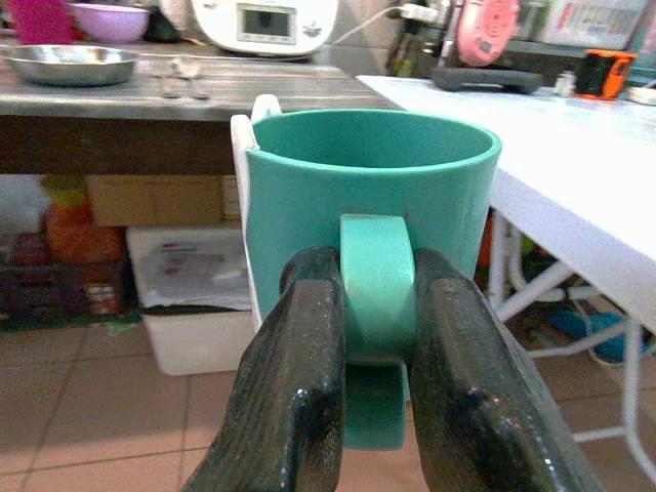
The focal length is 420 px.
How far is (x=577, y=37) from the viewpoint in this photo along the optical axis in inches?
44.89

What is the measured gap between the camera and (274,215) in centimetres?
10.4

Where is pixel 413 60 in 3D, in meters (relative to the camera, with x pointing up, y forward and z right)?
(0.428, 0.983, 0.203)

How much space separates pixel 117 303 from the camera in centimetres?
118.0

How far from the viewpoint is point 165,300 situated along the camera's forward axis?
885 mm

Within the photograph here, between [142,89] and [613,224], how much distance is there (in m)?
0.531

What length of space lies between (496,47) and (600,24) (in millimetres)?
539

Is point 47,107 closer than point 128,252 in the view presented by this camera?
Yes

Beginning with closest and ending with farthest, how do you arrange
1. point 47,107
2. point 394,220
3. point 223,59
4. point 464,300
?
point 464,300 → point 394,220 → point 47,107 → point 223,59

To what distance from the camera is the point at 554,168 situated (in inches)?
16.61

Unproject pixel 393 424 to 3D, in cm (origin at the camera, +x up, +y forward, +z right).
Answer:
(-3.8, 8.6, 1.3)

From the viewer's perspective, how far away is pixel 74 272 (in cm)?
110.1

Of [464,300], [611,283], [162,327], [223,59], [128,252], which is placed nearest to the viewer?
[464,300]

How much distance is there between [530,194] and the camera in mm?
378

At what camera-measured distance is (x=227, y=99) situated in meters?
0.514

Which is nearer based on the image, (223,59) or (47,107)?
(47,107)

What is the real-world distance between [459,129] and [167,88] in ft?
1.637

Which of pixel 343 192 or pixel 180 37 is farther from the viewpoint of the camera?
pixel 180 37

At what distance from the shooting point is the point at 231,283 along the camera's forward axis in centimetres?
93.7

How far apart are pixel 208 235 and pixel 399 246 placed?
1.042m

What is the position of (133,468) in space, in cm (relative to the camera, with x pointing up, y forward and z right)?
(-46.4, 84.3, -39.6)

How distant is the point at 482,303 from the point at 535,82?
907 mm

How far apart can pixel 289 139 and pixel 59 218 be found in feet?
3.724
